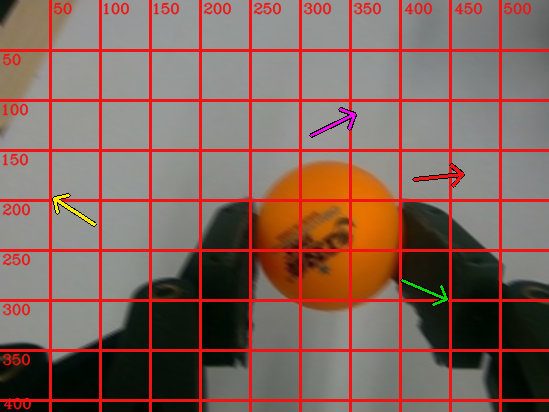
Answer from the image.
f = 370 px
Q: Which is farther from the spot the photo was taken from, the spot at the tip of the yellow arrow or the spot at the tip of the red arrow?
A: the spot at the tip of the yellow arrow
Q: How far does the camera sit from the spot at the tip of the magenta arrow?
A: 9.1in
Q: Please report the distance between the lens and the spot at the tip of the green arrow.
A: 2.7in
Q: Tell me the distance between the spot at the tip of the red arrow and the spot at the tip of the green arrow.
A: 6.2in
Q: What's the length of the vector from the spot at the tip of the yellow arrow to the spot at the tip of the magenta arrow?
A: 7.9in
